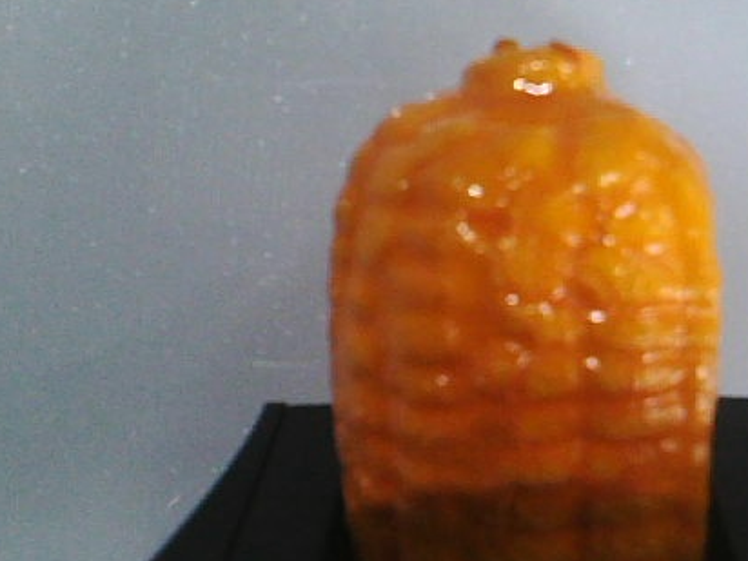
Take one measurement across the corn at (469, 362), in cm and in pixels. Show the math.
Physical size ≈ 3.8 cm
Edges: (333, 362), (716, 362)
Apparent size = 716 − 333 = 383 px
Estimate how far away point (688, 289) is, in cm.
8.5
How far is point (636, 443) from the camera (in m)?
0.084
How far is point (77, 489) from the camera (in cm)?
12.6
